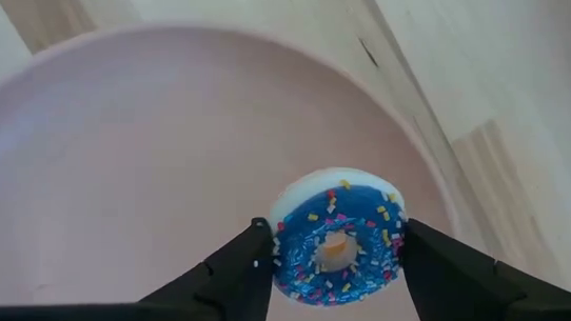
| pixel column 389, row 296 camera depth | 126 millimetres |
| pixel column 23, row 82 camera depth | 108 millimetres |
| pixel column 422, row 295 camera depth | 86 millimetres |
